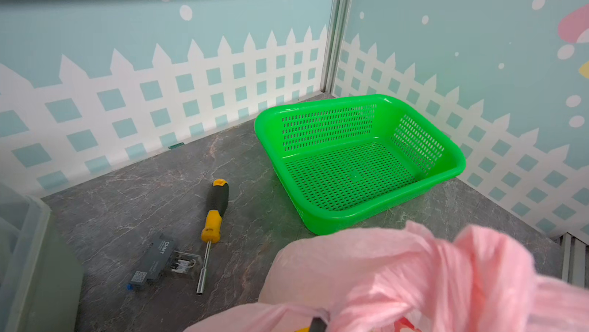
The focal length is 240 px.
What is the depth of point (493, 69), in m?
0.515
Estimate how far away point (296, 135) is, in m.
0.517
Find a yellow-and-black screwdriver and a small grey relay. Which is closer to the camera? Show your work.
Yellow-and-black screwdriver: pixel (211, 226), depth: about 36.7 cm
Small grey relay: pixel (154, 266), depth: about 31.8 cm
Compare the depths: 31.8 < 36.7
Answer: small grey relay
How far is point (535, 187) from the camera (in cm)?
56.0
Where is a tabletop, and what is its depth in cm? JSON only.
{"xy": [138, 198], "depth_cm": 40.1}
